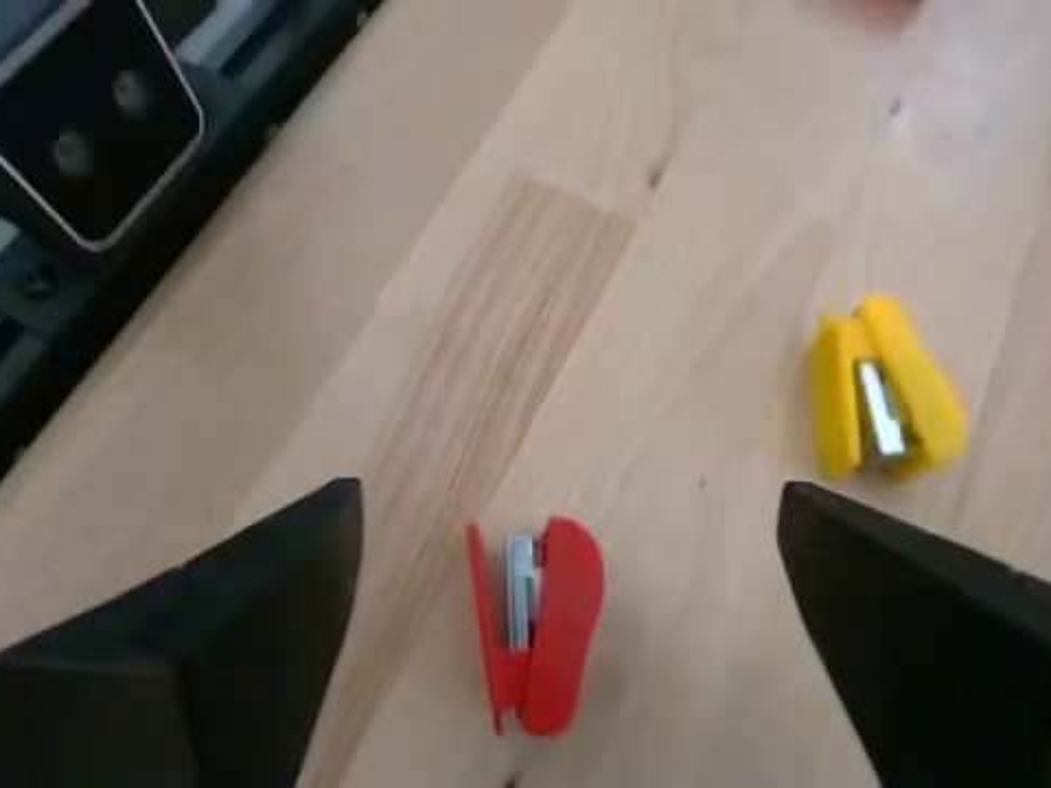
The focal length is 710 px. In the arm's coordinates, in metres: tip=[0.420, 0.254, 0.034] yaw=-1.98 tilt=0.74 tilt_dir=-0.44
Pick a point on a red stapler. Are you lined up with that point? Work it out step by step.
Red stapler: pixel (533, 624)
Going straight down, the gripper lands at: (561, 546)
Error right in the picture ≈ -0.006 m
Error up in the picture ≈ -0.014 m
Picture right, in the arm's axes = (cos(yaw), sin(yaw)) = (cos(-1.98), sin(-1.98)) = (-0.398, -0.917)
Picture up, in the arm's axes = (-sin(yaw), cos(yaw)) = (0.917, -0.398)
Move = error right · picture right + error up · picture up = -0.006 · (-0.398, -0.917) + (-0.014) · (0.917, -0.398) = (-0.010, 0.011) m
Target = tip + move = (0.420, 0.254) + (-0.010, 0.011) = (0.410, 0.265) m
Length of the move = √((-0.010)² + 0.011²) = 0.015 m
Lined up (within 0.02 m)? 0.015 < 0.02, so yes
